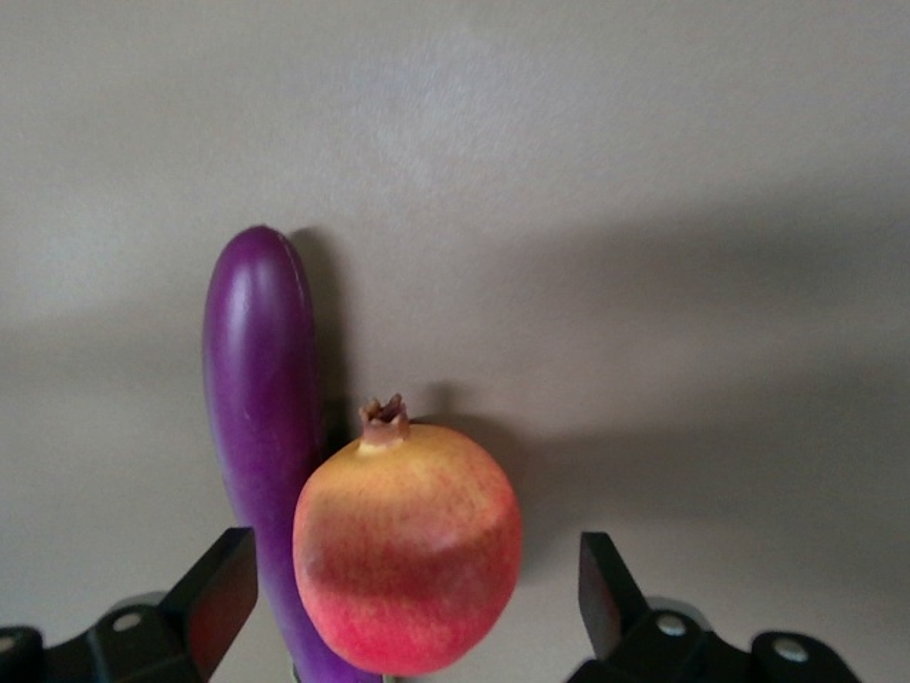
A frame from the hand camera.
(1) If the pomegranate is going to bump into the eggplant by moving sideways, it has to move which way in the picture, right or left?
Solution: left
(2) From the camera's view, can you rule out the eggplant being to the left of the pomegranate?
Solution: no
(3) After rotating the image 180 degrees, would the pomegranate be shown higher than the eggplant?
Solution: yes
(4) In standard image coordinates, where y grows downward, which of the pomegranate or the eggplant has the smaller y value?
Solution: the eggplant
